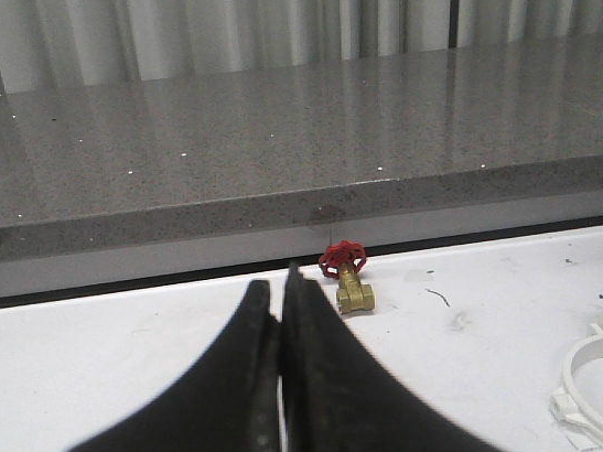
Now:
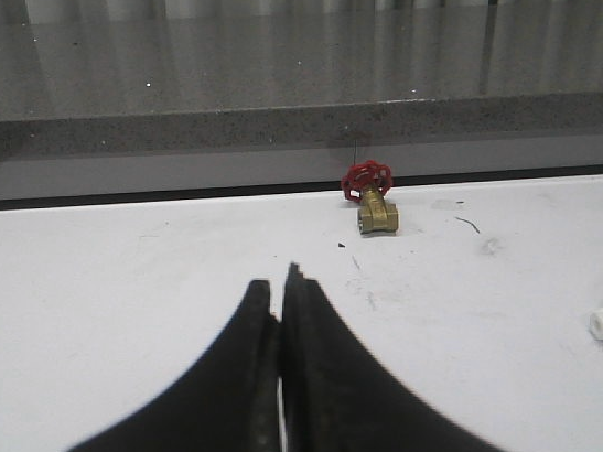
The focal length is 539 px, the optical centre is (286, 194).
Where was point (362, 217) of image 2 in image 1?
[340, 299]
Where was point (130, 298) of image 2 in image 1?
[127, 403]
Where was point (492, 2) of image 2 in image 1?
[451, 44]
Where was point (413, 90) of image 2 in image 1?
[380, 168]
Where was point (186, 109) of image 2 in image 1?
[169, 202]
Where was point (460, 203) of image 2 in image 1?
[430, 273]
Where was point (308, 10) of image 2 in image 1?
[277, 63]
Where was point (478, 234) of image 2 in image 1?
[448, 307]
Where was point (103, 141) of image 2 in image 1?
[90, 238]
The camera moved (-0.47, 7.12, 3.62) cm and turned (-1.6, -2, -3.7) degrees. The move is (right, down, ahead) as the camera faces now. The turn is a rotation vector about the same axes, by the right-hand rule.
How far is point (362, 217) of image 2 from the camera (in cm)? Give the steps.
Match in image 1: (340, 299)
Lens distortion: small
With the camera's turn undone = (340, 299) rotated by (1.6, 2, 3.7) degrees = (352, 288)
Shift in y = 288 − 217 = 71 px
Pixels from centre = 288 − 194 = 94 px
Depth = (focal length × move down − pixels from centre × move ahead) / shift = (539 × 7.12 − 94 × 3.62) / 71 = (3837.68 − 340.28) / 71 = 3497.4 / 71 = 49.3 cm
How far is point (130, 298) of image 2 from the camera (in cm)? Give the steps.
Match in image 1: (127, 403)
Lens distortion: small
With the camera's turn undone = (127, 403) rotated by (1.6, 2, 3.7) degrees = (136, 374)
Shift in y = 374 − 298 = 76 px
Pixels from centre = 374 − 194 = 180 px
Depth = (focal length × move down − pixels from centre × move ahead) / shift = (539 × 7.12 − 180 × 3.62) / 76 = (3837.68 − 651.6) / 76 = 3186.08 / 76 = 41.9 cm
